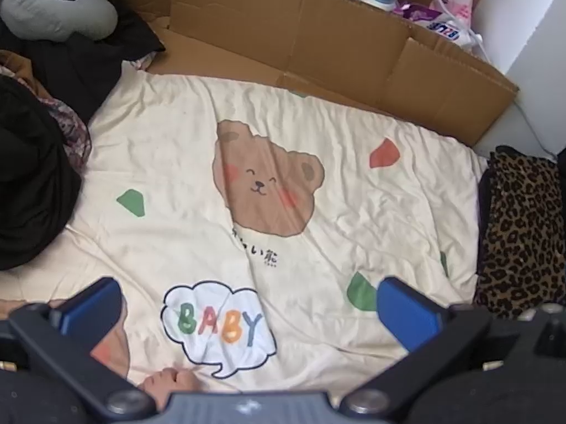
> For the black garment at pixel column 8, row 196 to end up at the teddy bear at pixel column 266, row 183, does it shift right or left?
right
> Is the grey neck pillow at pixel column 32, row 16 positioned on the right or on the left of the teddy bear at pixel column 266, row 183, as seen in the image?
left
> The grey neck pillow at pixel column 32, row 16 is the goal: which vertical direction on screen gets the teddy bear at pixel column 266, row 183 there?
up
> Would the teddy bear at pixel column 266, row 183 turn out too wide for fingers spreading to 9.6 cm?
yes
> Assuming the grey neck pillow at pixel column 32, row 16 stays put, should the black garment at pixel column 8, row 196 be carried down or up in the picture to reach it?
up
